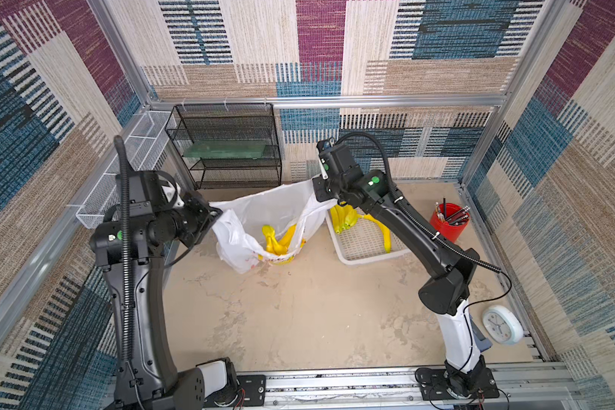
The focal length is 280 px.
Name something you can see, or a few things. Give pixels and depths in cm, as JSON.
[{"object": "green board on shelf", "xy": [198, 149], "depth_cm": 100.5}, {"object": "black wire shelf rack", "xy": [239, 142], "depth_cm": 110.1}]
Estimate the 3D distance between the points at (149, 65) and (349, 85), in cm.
62.0
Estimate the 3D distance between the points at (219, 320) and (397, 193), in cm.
66.3
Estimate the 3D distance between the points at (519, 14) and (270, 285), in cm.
107.5
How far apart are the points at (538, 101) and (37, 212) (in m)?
1.300
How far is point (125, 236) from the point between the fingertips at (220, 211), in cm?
27.0
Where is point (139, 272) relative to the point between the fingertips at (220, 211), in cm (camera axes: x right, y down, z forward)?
-1.5, 8.2, -27.2
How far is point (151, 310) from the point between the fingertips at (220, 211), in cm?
30.0
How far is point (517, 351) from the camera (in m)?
0.808
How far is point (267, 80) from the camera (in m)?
0.915
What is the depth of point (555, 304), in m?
0.813
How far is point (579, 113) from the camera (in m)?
0.718
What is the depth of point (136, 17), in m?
0.772
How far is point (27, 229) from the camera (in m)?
0.558
